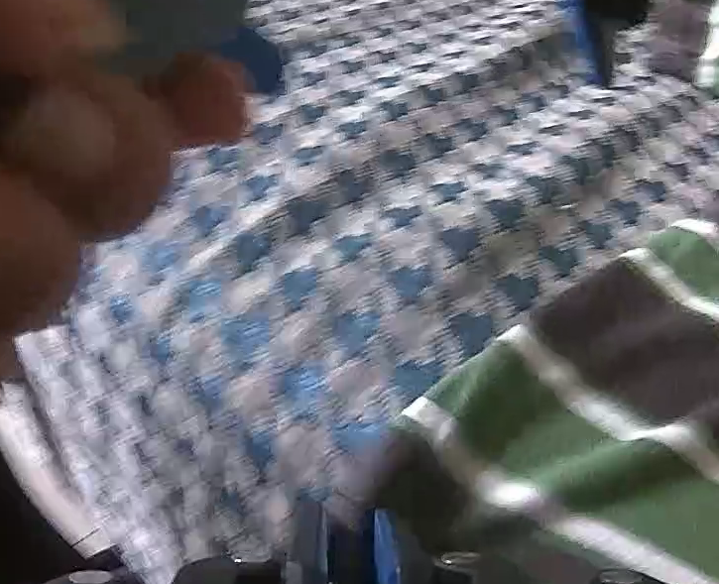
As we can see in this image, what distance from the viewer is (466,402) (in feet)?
0.562

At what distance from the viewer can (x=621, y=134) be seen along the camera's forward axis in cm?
27.7

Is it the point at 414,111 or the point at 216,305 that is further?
the point at 414,111

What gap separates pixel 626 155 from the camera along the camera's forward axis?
267 millimetres

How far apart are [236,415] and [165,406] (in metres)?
0.025

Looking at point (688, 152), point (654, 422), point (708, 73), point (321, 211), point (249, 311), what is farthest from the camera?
point (708, 73)

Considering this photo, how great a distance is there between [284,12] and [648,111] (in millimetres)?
188

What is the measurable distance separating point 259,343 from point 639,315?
10.5cm

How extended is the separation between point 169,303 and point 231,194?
0.047 metres

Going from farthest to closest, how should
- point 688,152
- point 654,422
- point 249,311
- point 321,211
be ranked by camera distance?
point 688,152 → point 321,211 → point 249,311 → point 654,422

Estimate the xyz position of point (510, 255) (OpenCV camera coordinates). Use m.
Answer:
(0.044, -0.011, 0.216)

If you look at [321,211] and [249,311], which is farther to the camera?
[321,211]

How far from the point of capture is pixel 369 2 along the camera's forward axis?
38.2 cm

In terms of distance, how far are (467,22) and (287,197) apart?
0.190 m

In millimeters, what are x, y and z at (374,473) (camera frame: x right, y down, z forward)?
(3, 41, 163)

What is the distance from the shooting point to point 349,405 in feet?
0.593

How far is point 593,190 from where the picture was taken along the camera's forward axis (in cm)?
24.6

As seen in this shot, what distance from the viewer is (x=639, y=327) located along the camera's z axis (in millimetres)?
193

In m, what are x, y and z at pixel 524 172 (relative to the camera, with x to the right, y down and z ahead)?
(0.056, -0.041, 0.246)

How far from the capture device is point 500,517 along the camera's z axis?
153 millimetres

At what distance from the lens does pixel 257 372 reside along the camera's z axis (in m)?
0.192

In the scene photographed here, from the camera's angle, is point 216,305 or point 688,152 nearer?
point 216,305

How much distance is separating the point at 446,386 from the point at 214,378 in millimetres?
63
